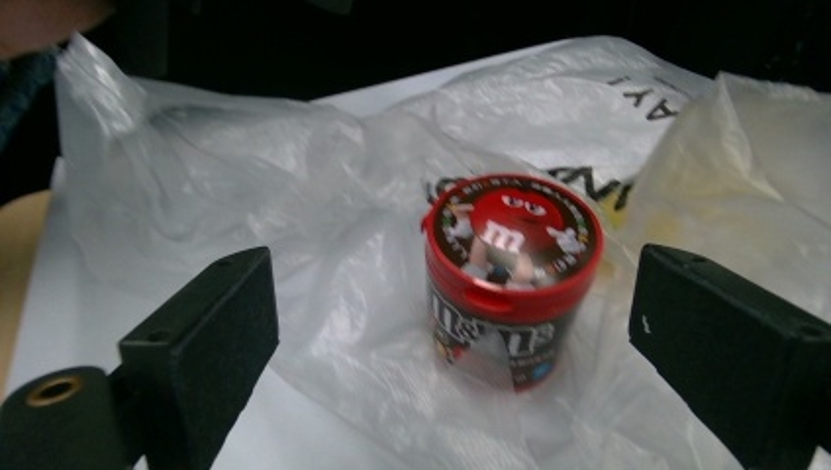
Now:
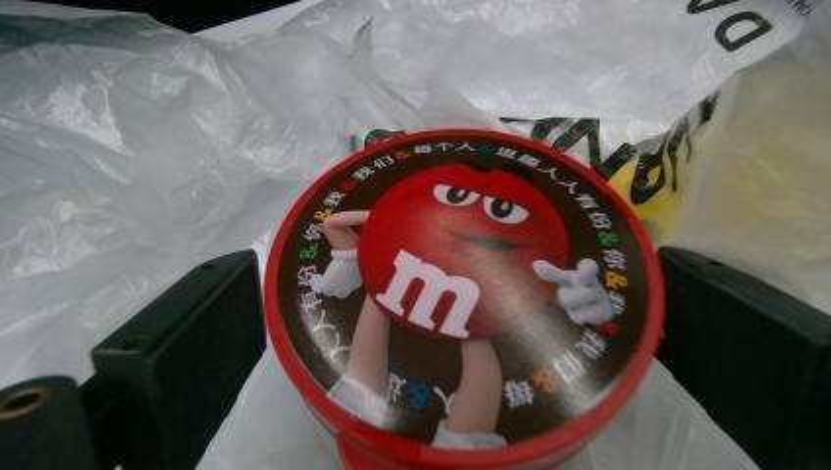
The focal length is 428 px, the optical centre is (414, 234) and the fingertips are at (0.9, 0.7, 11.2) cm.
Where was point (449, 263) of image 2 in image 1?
[510, 226]
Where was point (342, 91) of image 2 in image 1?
[422, 151]
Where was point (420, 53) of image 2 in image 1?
[476, 130]
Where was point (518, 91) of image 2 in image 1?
[540, 156]
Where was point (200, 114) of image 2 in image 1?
[346, 162]
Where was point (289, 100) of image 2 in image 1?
[391, 155]
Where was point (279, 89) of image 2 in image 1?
[388, 148]
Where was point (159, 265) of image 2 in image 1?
[307, 248]
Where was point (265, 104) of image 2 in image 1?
[377, 157]
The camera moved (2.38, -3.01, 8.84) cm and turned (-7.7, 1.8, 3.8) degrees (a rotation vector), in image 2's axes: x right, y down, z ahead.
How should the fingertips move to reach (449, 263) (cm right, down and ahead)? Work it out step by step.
In image 1: (510, 226)
Lens distortion: small
Corrected for the turn = (510, 226) rotated by (7.7, -1.8, -3.8) degrees = (494, 162)
Shift in y = 162 − 263 = -101 px
Pixels from centre = 162 − 234 = -72 px
Depth = (focal length × move down − pixels from centre × move ahead) / shift = (428 × (-3.01) − (-72) × 8.84) / (-101) = (-1288.28 − (-636.48)) / (-101) = -651.8 / (-101) = 6.5 cm
Right of the camera = (x − centre x) × depth / focal length = (449 − 414) × 6.5 / 428 = 0.5 cm
Down from the camera = (y − centre y) × depth / focal length = (263 − 234) × 6.5 / 428 = 0.4 cm
Offset = (right, down, depth) − fingertips = (0.5, 0.4, 6.5) − (0.9, 0.7, 11.2) = (-0.4, -0.3, -4.7) cm
Between the fingers? maybe
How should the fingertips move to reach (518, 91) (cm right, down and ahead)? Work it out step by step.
In image 1: (540, 156)
Lens distortion: small
Corrected for the turn = (540, 156) rotated by (7.7, -1.8, -3.8) degrees = (522, 88)
Shift in x = 522 − 518 = 4 px, too small to triangulate
Depth ≈ 17.1 cm
Right of the camera = (x − centre x) × depth / focal length = (518 − 414) × 17.1 / 428 = 4.2 cm
Down from the camera = (y − centre y) × depth / focal length = (91 − 234) × 17.1 / 428 = -5.7 cm
Offset = (right, down, depth) − fingertips = (4.2, -5.7, 17.1) − (0.9, 0.7, 11.2) = (3.3, -6.4, 5.9) cm
Between the fingers? no
